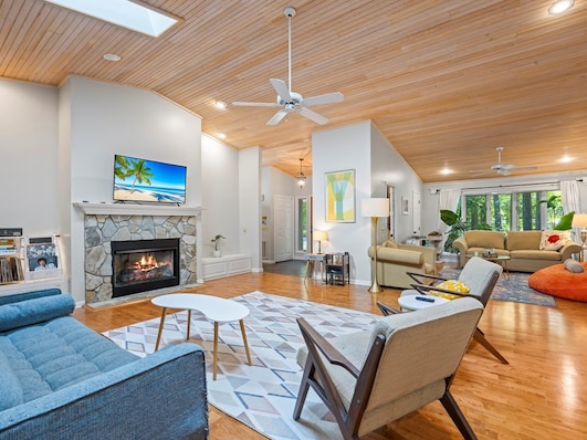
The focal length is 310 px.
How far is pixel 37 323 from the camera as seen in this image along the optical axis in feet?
7.92

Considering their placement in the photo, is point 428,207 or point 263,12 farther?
point 428,207

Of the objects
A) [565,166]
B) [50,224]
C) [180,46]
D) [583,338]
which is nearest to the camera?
[583,338]

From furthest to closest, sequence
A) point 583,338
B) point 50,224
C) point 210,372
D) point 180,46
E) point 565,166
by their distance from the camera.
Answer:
point 565,166, point 50,224, point 180,46, point 583,338, point 210,372

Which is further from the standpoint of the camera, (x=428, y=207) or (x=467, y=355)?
(x=428, y=207)

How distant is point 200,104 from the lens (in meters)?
5.62

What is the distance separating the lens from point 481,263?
2.86 meters

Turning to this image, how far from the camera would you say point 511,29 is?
328 centimetres

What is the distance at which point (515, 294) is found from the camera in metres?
4.80

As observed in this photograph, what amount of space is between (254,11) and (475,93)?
11.4 feet

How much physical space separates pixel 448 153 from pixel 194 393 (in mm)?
7537

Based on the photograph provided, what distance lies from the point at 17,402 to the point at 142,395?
15.4 inches

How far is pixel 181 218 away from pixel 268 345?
3.59 meters

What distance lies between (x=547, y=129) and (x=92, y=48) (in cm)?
752

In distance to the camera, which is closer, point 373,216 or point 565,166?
point 373,216

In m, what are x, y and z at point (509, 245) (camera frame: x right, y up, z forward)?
(5.33, -0.64, 7.40)

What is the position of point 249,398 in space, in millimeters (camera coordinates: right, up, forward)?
(-300, -1231, 2163)

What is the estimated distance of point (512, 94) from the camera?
454cm

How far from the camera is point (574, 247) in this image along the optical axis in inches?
245

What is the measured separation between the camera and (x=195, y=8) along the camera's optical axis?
3.22 metres

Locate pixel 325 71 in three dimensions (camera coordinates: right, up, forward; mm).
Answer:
(451, 2058, 4246)

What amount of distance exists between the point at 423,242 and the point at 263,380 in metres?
7.49

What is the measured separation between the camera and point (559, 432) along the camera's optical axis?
1728mm
